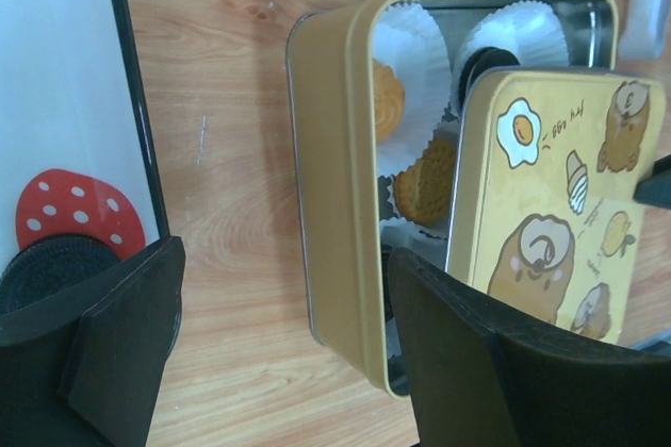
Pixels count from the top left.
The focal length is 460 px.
- To push the orange cookie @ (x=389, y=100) away from the gripper, which side of it should your hand go on, left or right, as seen from the camera?
A) left
B) right
- A
- From which side should air be blown at the lid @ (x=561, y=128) to move it away from the photo's middle, left or right?
A) left
B) right
- A
- Which half of the photo, left or right, would you crop off to keep the lid?
A) left
B) right
- A
- Is nudging the orange cookie to the right in the camera frame the way to close the gap between it and the gripper?
A) yes
B) no
- B
